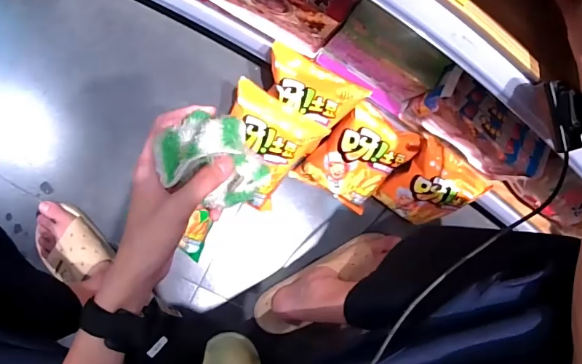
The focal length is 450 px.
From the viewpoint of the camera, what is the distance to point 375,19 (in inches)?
22.70

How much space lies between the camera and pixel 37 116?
692mm

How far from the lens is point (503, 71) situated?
1.344ft

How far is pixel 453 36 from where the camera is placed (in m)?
0.403

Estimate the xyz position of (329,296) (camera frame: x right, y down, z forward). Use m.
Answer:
(0.058, 0.172, 0.654)

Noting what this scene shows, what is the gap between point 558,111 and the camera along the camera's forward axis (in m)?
0.357

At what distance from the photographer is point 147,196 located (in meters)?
0.351

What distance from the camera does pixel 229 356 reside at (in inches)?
27.22

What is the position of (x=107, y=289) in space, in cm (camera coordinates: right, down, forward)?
(-15.2, 8.2, 33.7)

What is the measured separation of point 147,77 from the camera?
2.442 feet

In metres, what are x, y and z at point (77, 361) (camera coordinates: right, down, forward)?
(-0.183, 0.141, 0.323)

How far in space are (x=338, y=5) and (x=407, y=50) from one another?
11.3cm

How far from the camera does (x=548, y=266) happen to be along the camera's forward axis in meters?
0.373
